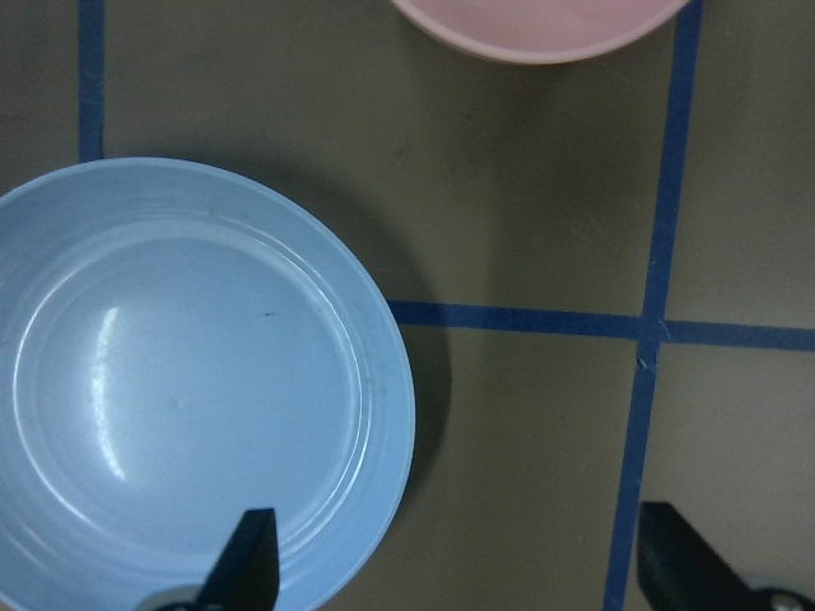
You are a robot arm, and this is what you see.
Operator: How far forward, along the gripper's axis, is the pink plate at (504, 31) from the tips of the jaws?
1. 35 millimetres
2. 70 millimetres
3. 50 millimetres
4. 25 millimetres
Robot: 2.
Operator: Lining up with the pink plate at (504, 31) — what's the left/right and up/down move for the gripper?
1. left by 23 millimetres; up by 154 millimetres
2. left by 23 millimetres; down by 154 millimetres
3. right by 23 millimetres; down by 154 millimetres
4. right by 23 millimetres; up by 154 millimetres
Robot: 4.
